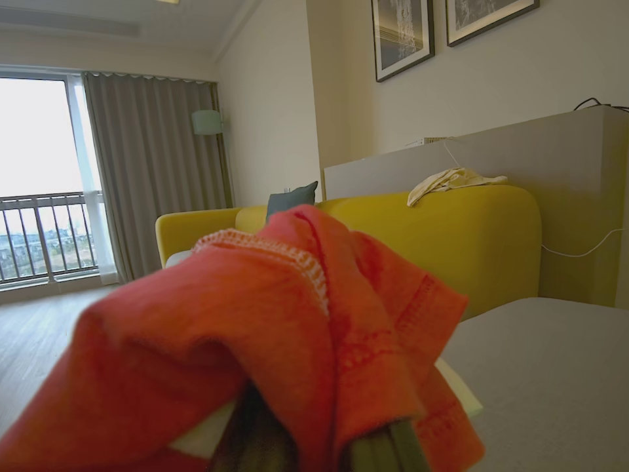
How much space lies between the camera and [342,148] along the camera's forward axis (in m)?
2.161

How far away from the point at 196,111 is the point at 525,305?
11.018ft

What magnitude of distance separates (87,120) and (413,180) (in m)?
3.008

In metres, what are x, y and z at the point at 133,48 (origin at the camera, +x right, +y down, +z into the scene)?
(-1.658, -1.721, 2.952)

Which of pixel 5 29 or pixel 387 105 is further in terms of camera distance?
pixel 5 29

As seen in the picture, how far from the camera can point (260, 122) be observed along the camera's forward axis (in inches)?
105.89

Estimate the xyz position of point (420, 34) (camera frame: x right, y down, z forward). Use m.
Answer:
(0.539, -1.018, 1.617)

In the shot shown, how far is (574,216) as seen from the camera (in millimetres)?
927

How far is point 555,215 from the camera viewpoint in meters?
0.966

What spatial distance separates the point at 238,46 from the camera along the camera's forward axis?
282.4 centimetres

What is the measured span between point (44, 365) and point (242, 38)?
8.852 feet

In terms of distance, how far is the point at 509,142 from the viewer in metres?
1.052

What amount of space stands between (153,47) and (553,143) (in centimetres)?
339.9

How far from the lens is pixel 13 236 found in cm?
274.6

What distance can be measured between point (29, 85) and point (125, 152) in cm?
93.6

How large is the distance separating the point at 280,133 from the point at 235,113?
0.898 m

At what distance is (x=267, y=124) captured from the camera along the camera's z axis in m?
2.596

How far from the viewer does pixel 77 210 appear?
2973 mm

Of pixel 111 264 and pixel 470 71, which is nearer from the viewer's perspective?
pixel 470 71

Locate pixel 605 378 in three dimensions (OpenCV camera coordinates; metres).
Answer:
(0.451, 0.221, 0.485)

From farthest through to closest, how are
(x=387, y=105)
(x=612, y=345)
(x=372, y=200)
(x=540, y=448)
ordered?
(x=387, y=105) → (x=372, y=200) → (x=612, y=345) → (x=540, y=448)

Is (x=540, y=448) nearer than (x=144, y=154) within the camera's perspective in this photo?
Yes

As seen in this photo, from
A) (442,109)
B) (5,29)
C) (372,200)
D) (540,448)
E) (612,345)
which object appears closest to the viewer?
(540,448)
